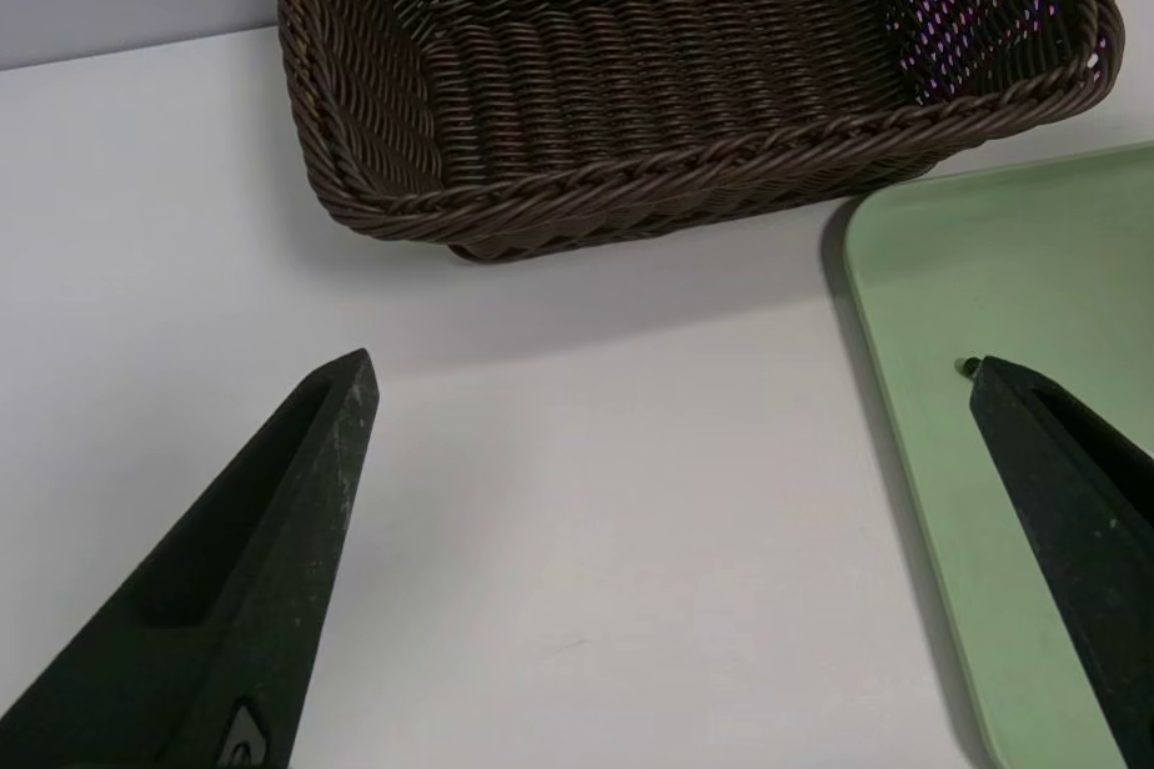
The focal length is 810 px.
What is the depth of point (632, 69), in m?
0.396
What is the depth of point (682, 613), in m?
0.323
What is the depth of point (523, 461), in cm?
34.6
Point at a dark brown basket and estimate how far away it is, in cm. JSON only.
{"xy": [561, 97], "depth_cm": 39.1}
